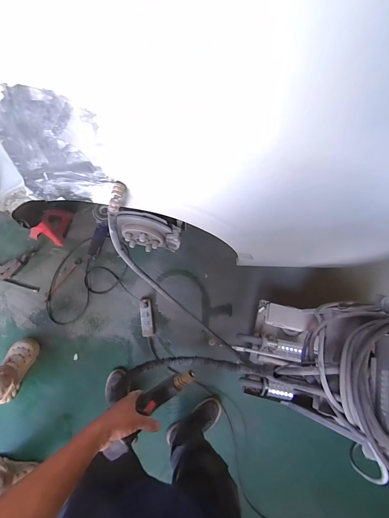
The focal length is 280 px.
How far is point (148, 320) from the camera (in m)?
1.338
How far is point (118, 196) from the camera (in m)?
0.549
